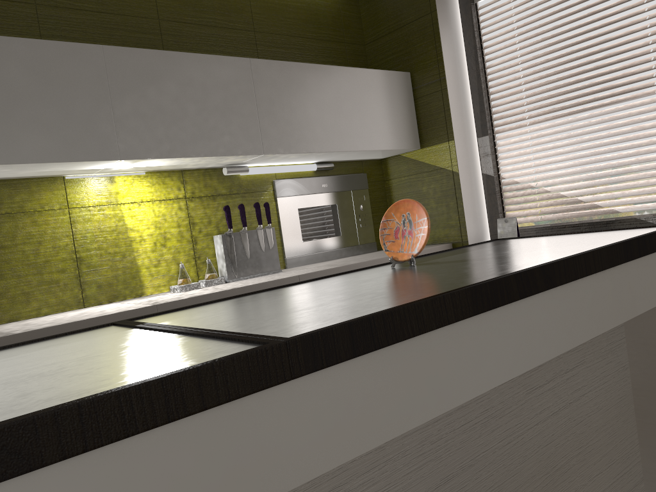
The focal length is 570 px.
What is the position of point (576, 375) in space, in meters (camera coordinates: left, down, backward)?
(-0.72, 0.37, -1.63)

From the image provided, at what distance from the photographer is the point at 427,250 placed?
2989mm

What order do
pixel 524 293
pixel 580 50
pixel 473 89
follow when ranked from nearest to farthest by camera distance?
1. pixel 524 293
2. pixel 580 50
3. pixel 473 89

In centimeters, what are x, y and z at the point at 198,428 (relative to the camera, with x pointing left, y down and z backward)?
(15, 22, -67)

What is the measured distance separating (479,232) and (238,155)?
4.69 feet

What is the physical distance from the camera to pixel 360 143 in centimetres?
291

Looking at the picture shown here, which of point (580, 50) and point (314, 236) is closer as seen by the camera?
point (580, 50)

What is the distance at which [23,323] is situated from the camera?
2.07 metres

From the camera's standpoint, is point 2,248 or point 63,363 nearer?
point 63,363

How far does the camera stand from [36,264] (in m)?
2.23

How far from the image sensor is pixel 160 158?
2226 mm

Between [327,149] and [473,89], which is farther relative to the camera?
[473,89]

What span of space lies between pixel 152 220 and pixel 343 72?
3.92 feet

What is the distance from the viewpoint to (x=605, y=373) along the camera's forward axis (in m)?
1.74

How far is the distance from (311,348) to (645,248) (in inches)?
43.9

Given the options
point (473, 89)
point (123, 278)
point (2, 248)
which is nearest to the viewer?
point (2, 248)

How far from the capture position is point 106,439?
603mm

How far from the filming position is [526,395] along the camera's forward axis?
4.82 ft

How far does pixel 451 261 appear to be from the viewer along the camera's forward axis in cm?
157

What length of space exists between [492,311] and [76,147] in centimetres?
162

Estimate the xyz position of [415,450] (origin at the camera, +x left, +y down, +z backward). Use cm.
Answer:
(-18, 43, -120)

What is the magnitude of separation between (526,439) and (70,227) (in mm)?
1870

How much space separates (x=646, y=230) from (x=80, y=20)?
2292 millimetres
